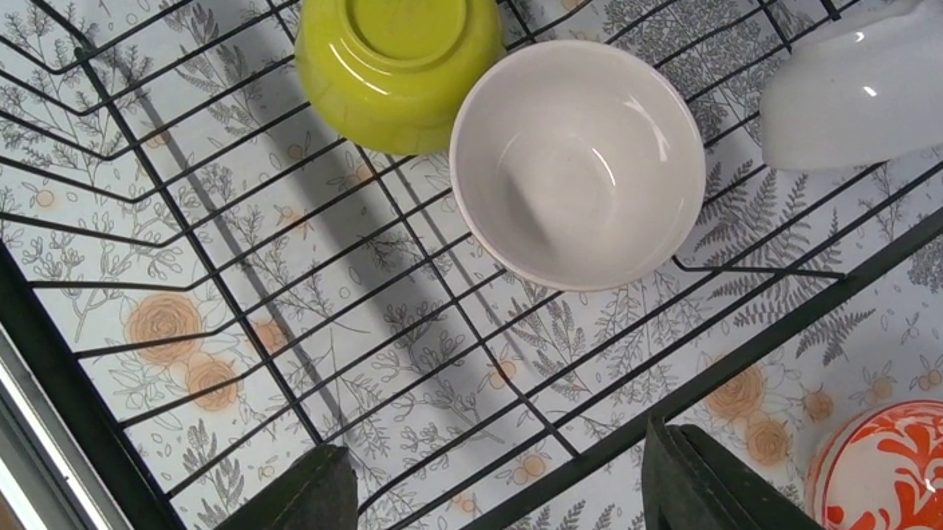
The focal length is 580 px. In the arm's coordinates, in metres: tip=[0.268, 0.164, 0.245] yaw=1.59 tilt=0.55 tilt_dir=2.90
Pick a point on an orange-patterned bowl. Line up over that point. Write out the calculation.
Orange-patterned bowl: pixel (915, 477)
Going straight down, the gripper lands at: (439, 367)
Error right in the image ~ 0.278 m
Error up in the image ~ -0.069 m
Image right, in the arm's axes = (cos(yaw), sin(yaw)) = (cos(1.59), sin(1.59)) = (-0.019, 1.000)
Image up, in the arm's axes = (-sin(yaw), cos(yaw)) = (-1.000, -0.019)
Move = error right * image right + error up * image up = 0.278 * (-0.019, 1.000) + (-0.069) * (-1.000, -0.019) = (0.064, 0.279) m
Target = tip + move = (0.268, 0.164) + (0.064, 0.279) = (0.332, 0.443) m
Length of the move = sqrt(0.064**2 + 0.279**2) = 0.286 m
Lined up to begin with (within 0.02 m)? 0.286 >= 0.02, so no
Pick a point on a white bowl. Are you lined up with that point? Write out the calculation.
White bowl: pixel (576, 159)
Going straight down, the gripper lands at: (439, 367)
Error right in the image ~ 0.072 m
Error up in the image ~ 0.112 m
Image right, in the arm's axes = (cos(yaw), sin(yaw)) = (cos(1.59), sin(1.59)) = (-0.019, 1.000)
Image up, in the arm's axes = (-sin(yaw), cos(yaw)) = (-1.000, -0.019)
Move = error right * image right + error up * image up = 0.072 * (-0.019, 1.000) + 0.112 * (-1.000, -0.019) = (-0.113, 0.070) m
Target = tip + move = (0.268, 0.164) + (-0.113, 0.070) = (0.155, 0.234) m
Length of the move = sqrt((-0.113)**2 + 0.070**2) = 0.133 m
Lined up (within 0.02 m)? 0.133 >= 0.02, so no
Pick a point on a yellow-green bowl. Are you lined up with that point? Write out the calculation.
Yellow-green bowl: pixel (398, 46)
Going straight down, the gripper lands at: (439, 367)
Error right in the image ~ -0.022 m
Error up in the image ~ 0.153 m
Image right, in the arm's axes = (cos(yaw), sin(yaw)) = (cos(1.59), sin(1.59)) = (-0.019, 1.000)
Image up, in the arm's axes = (-sin(yaw), cos(yaw)) = (-1.000, -0.019)
Move = error right * image right + error up * image up = -0.022 * (-0.019, 1.000) + 0.153 * (-1.000, -0.019) = (-0.153, -0.025) m
Target = tip + move = (0.268, 0.164) + (-0.153, -0.025) = (0.115, 0.139) m
Length of the move = sqrt((-0.153)**2 + (-0.025)**2) = 0.155 m
Lined up (within 0.02 m)? 0.155 >= 0.02, so no
